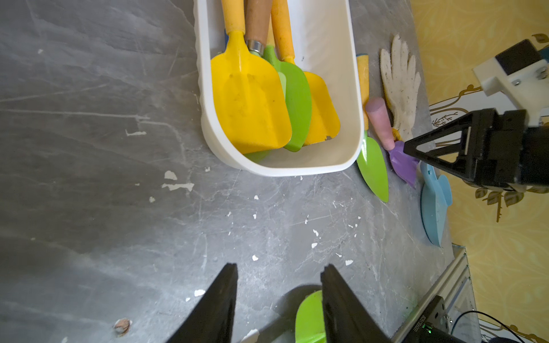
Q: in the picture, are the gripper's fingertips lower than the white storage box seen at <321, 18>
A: yes
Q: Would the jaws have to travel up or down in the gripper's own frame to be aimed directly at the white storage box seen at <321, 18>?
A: up
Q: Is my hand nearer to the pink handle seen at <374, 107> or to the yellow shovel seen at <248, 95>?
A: yellow shovel
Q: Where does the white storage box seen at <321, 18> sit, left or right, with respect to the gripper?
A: right
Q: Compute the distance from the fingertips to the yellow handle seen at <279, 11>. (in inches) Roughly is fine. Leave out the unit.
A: 10
